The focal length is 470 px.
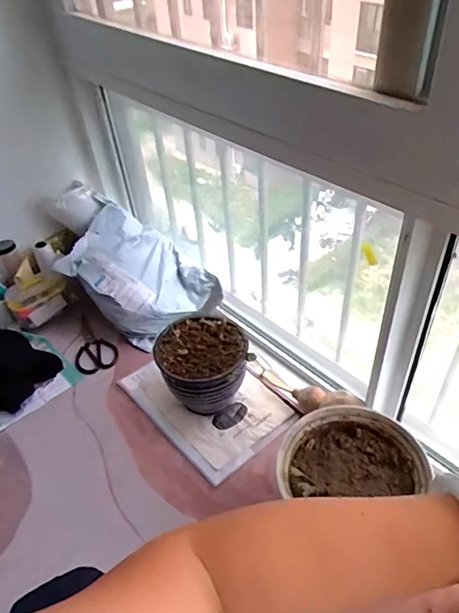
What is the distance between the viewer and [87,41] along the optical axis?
1.060 metres

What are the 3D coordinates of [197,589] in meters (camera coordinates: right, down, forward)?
(-0.019, 0.167, 0.264)

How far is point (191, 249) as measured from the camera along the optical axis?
1261 millimetres

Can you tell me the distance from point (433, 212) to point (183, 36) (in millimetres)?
660

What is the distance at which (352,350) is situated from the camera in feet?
3.400

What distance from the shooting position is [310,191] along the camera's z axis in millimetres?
881

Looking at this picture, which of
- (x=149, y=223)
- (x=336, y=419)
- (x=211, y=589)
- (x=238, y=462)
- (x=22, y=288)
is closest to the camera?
(x=211, y=589)

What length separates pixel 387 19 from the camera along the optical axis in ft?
1.684

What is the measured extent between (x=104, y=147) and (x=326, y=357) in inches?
29.94

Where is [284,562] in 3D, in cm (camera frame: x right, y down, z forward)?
(3.3, 15.5, 27.1)

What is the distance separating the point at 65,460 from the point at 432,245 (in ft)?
2.506

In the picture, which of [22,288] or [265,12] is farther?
[22,288]

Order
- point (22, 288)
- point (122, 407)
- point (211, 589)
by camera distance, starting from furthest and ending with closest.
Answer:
point (22, 288)
point (122, 407)
point (211, 589)

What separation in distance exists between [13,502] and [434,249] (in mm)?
845

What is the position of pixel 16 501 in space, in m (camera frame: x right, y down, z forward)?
(-0.401, 0.368, 0.867)

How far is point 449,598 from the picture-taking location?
0.680 meters

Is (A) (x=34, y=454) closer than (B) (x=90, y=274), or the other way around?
(A) (x=34, y=454)

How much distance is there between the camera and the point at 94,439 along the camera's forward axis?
3.095 ft

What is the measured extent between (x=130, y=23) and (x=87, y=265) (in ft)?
1.766

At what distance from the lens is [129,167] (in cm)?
126.0

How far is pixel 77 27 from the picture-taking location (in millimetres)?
1049

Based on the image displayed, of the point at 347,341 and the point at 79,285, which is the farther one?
the point at 79,285

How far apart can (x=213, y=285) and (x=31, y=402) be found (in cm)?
49.2
